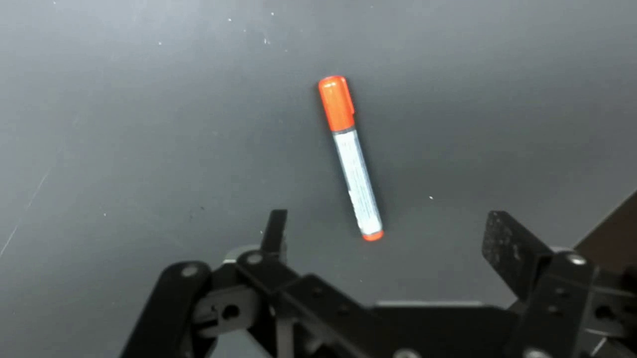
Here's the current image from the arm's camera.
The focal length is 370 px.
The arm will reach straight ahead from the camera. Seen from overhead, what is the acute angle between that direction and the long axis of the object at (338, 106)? about 19 degrees
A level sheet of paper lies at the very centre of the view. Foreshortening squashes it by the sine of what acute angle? about 69 degrees
